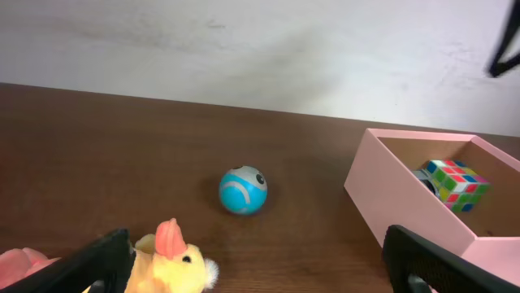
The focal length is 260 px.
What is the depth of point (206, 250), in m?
0.282
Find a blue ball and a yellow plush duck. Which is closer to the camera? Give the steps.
Blue ball: at (242, 190), depth ≈ 29.7 cm
Yellow plush duck: at (172, 269), depth ≈ 20.7 cm
Depths: 20.7 < 29.7
Closer to the camera: yellow plush duck
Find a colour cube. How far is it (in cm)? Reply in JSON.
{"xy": [463, 186], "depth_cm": 36.2}
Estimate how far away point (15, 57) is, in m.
0.536
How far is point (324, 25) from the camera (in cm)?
54.3
